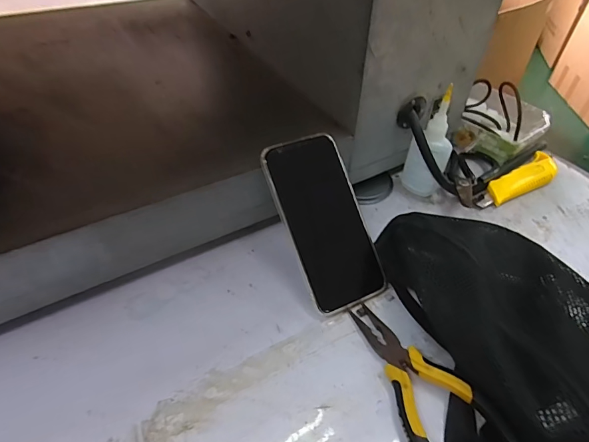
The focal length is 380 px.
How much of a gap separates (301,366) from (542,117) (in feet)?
1.670

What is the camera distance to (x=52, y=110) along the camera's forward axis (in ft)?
1.405

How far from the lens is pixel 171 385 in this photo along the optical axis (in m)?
0.314

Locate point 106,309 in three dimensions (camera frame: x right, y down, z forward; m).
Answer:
(-0.170, 0.081, 0.364)

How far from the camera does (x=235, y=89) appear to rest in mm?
483

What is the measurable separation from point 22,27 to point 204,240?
45.9cm

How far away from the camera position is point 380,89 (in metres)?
0.380

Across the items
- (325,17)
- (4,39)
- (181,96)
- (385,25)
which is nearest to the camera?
(385,25)

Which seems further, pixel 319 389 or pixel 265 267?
pixel 265 267

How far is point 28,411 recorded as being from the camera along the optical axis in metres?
0.304

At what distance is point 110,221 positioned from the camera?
1.062 feet

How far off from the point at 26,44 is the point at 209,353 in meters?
0.500

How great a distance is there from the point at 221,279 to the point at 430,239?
0.203 meters

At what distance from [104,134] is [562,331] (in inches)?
17.66

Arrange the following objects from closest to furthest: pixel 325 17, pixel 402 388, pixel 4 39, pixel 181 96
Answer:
pixel 402 388 → pixel 325 17 → pixel 181 96 → pixel 4 39

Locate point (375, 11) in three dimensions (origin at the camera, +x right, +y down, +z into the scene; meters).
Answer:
(0.068, -0.175, 0.316)

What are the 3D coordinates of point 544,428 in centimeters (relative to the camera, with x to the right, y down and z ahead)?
(16.0, 13.3, 23.4)

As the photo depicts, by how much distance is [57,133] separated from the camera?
399mm

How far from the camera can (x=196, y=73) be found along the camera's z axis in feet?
1.665

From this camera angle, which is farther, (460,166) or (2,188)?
(460,166)

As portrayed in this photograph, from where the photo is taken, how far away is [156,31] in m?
0.595

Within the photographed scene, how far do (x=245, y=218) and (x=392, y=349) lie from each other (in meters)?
0.191
